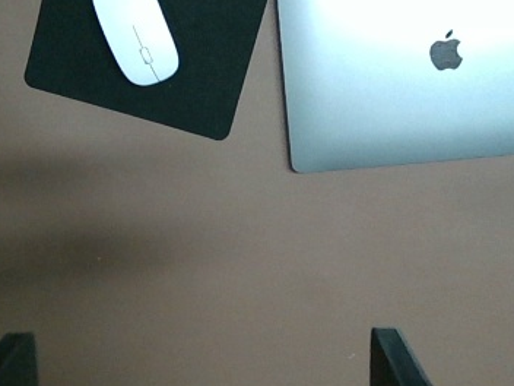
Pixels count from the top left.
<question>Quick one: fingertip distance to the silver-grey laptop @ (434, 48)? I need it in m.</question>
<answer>approximately 0.433 m</answer>
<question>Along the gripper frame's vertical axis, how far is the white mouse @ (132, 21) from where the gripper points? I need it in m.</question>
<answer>0.129 m up</answer>
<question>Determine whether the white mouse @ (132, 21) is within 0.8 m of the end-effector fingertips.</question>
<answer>yep</answer>
